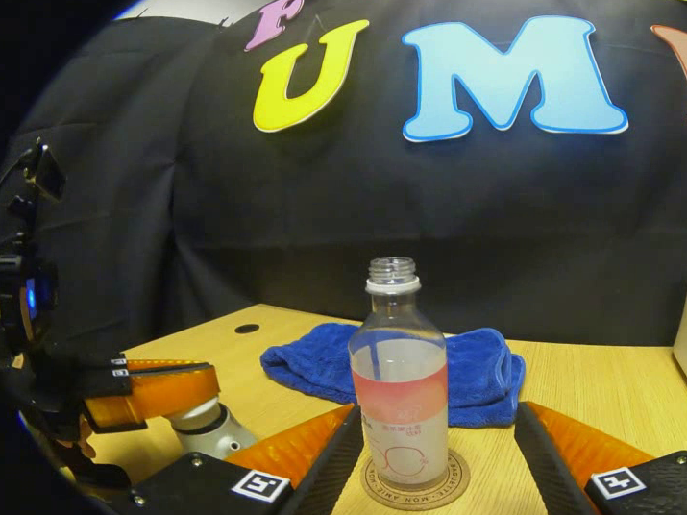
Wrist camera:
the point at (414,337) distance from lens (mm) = 162
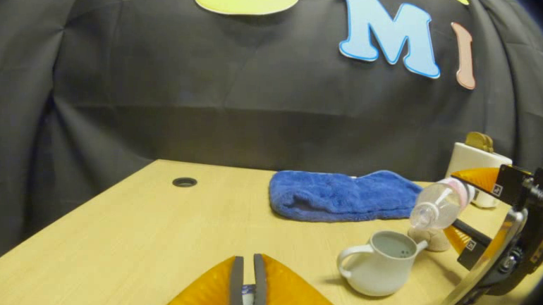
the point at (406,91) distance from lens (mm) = 603
